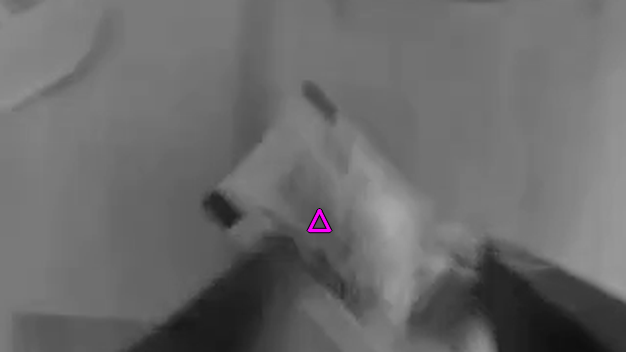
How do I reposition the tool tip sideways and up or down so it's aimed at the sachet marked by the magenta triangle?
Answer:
left by 0.013 m; up by 0.014 m
